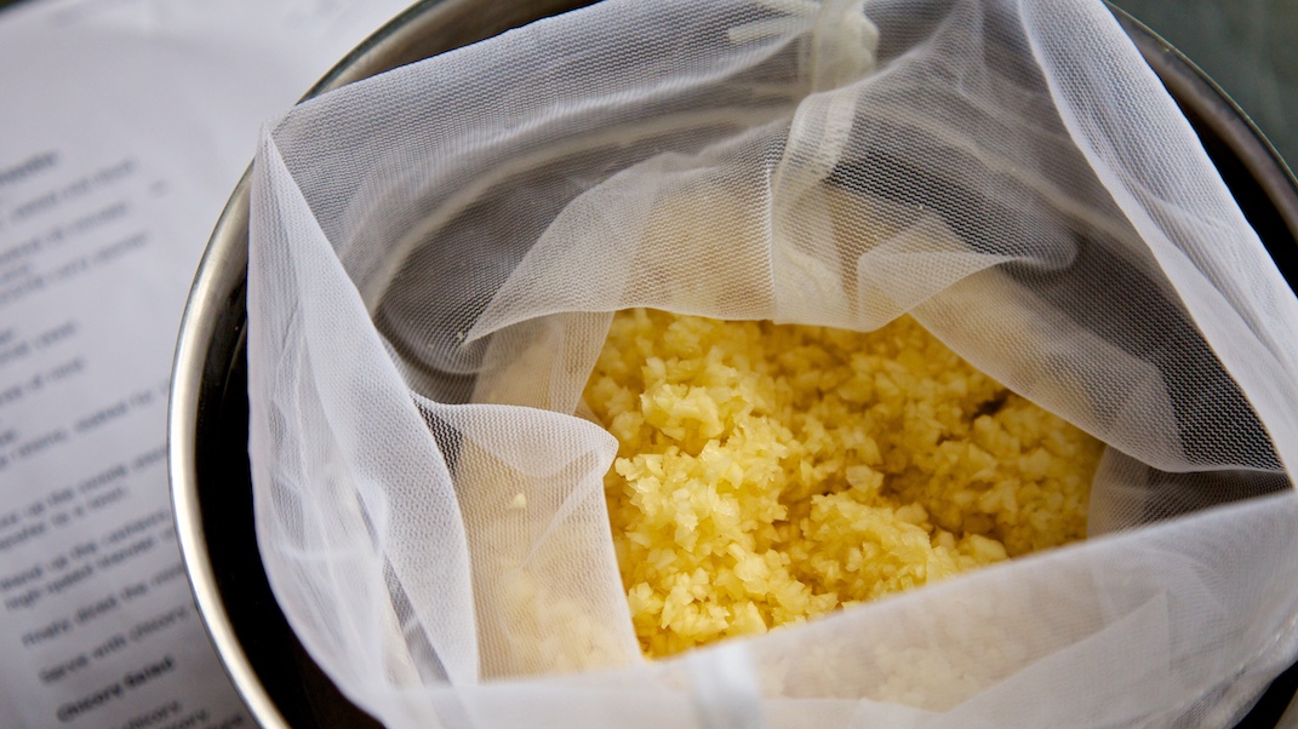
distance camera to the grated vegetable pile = 24.7 cm
